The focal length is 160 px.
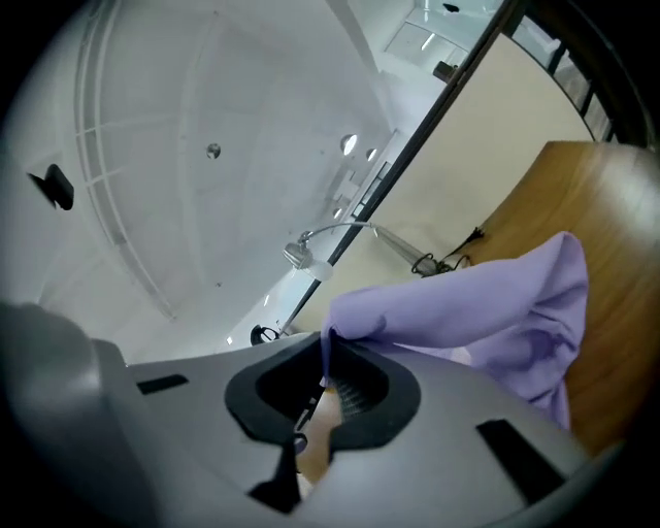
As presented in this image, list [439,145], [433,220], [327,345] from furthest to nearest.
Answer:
[433,220] > [439,145] > [327,345]

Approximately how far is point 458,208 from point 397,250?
0.698ft

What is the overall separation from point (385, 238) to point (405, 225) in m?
0.136

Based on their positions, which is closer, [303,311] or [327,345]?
[327,345]

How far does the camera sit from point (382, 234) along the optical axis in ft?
1.077

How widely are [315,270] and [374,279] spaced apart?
0.918ft

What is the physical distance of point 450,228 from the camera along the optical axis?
35.8 cm

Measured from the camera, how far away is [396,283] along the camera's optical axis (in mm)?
514

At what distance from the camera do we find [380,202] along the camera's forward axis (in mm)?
423

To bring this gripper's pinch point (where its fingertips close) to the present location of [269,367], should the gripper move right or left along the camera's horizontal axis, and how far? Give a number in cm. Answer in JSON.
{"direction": "left", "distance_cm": 2.0}

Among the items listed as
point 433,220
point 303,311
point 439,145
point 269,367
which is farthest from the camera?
point 303,311

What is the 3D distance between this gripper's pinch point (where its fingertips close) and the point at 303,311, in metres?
0.832

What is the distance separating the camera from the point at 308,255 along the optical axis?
0.346m

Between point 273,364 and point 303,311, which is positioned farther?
point 303,311

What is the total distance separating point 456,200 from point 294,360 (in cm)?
46.7

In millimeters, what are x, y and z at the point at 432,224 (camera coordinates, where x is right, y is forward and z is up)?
(282, 376, 92)

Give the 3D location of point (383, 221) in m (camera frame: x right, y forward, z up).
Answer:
(0.157, 0.437, 0.108)

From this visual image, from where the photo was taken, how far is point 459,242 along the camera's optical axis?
362 mm

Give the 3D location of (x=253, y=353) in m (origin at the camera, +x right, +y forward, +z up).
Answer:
(-0.040, 0.069, -0.050)

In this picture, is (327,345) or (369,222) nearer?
(327,345)

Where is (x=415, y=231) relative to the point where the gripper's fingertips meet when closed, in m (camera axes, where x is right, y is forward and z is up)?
(0.250, 0.302, 0.128)

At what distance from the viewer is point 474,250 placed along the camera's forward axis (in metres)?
0.299

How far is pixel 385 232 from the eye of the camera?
32.6 cm

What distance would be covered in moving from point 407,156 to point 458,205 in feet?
0.597

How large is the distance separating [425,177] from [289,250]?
0.384 meters

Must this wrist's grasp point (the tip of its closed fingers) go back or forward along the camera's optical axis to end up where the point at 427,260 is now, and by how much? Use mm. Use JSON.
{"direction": "forward", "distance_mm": 204}

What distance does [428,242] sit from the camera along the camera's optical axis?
40.5cm
